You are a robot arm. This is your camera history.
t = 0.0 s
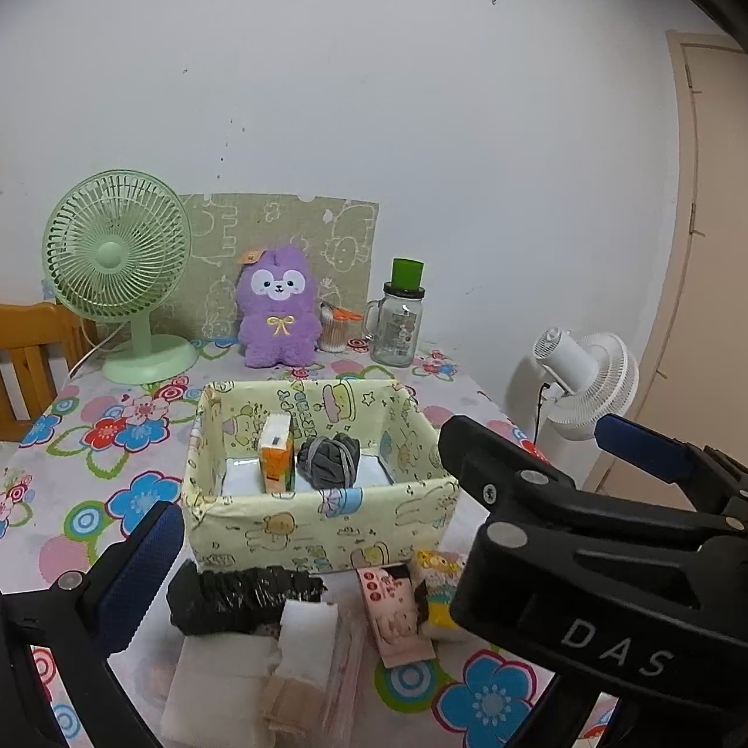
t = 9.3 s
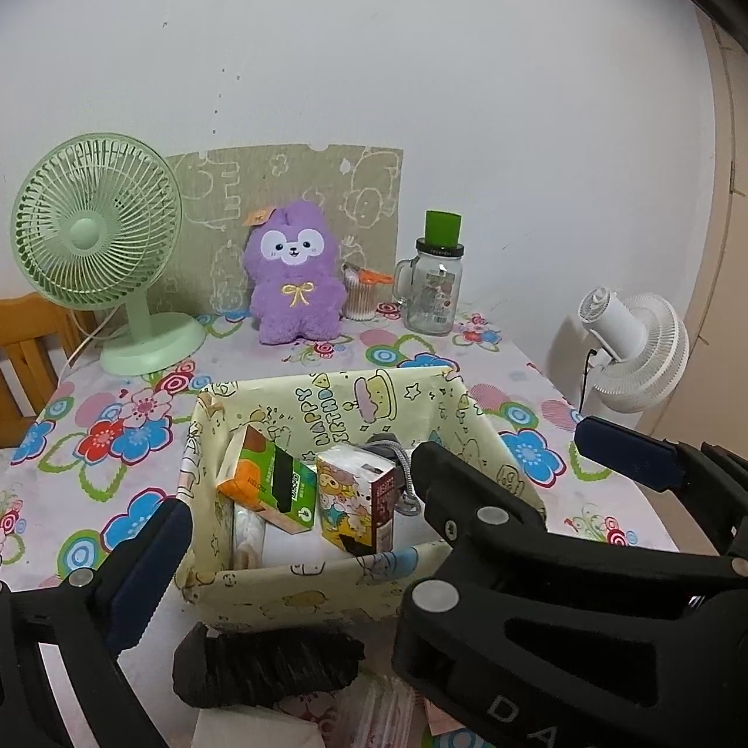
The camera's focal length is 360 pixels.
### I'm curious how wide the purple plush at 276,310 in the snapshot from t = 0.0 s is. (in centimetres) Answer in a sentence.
The width across the purple plush at 276,310 in the snapshot from t = 0.0 s works out to 12.1 cm.

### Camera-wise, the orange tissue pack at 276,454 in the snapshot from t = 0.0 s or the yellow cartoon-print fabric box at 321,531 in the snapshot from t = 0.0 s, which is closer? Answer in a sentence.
Between the yellow cartoon-print fabric box at 321,531 in the snapshot from t = 0.0 s and the orange tissue pack at 276,454 in the snapshot from t = 0.0 s, the nearer to the camera turns out to be the yellow cartoon-print fabric box.

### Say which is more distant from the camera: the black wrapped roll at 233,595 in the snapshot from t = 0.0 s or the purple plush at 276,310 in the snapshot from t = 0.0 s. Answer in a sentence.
Out of the black wrapped roll at 233,595 in the snapshot from t = 0.0 s and the purple plush at 276,310 in the snapshot from t = 0.0 s, the one further from the camera is the purple plush.

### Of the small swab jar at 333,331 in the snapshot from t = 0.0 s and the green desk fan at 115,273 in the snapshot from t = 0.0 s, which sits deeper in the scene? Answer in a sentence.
Given the small swab jar at 333,331 in the snapshot from t = 0.0 s and the green desk fan at 115,273 in the snapshot from t = 0.0 s, the farther one from the lens is the small swab jar.

